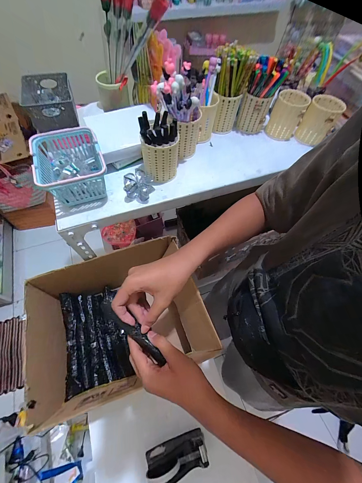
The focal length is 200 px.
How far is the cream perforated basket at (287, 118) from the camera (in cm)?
59.7
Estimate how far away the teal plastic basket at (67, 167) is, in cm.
43.7
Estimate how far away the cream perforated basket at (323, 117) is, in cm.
58.2
